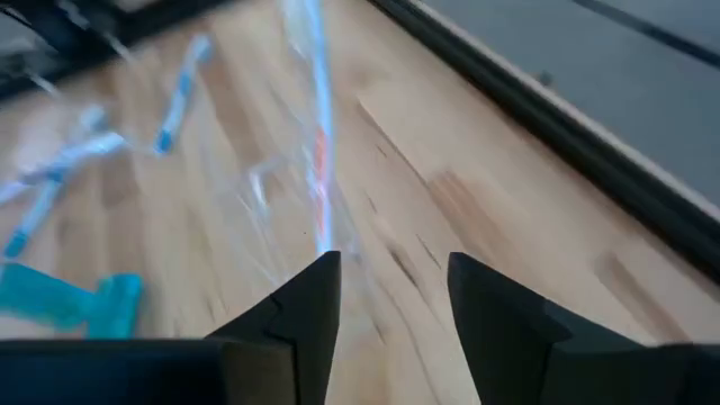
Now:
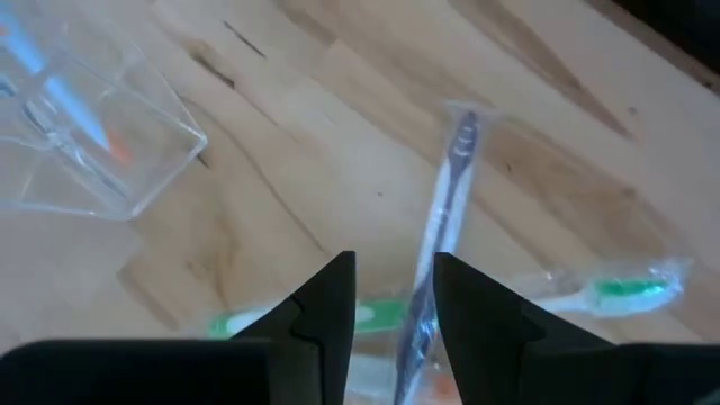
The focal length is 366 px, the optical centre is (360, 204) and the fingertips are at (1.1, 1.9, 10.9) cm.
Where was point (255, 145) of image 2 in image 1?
[422, 335]
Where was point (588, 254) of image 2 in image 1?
out of view
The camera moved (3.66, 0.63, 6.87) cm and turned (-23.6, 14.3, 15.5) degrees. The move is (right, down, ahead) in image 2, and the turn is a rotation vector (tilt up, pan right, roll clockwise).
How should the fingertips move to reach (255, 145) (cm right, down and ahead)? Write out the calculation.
In image 1: (422, 335)
Lens distortion: small
Corrected for the turn = (422, 335) rotated by (23.6, -14.3, -15.5) degrees = (340, 172)
Shift in x = 340 - 255 = 85 px
Pixels from centre = 340 - 360 = -20 px
Depth = (focal length × move right - pixels from centre × move ahead) / shift = (366 × 3.66 - (-20) × 6.87) / 85 = (1339.56 - (-137.4)) / 85 = 1476.96 / 85 = 17.4 cm
Right of the camera = (x - centre x) × depth / focal length = (255 - 360) × 17.4 / 366 = -5.0 cm
Down from the camera = (y - centre y) × depth / focal length = (145 - 204) × 17.4 / 366 = -2.8 cm
Offset = (right, down, depth) - fingertips = (-5.0, -2.8, 17.4) - (1.1, 1.9, 10.9) = (-6.1, -4.7, 6.5) cm
Between the fingers? no
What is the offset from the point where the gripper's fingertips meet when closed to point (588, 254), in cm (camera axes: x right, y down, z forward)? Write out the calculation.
In image 1: out of view, so can't triangulate
Estimated depth ≈ 15.4 cm
Right of the camera = (x - centre x) × depth / focal length = (588 - 360) × 15.4 / 366 = 9.6 cm
Down from the camera = (y - centre y) × depth / focal length = (254 - 204) × 15.4 / 366 = 2.1 cm
Offset = (right, down, depth) - fingertips = (9.6, 2.1, 15.4) - (1.1, 1.9, 10.9) = (8.5, 0.2, 4.5) cm
Between the fingers? no
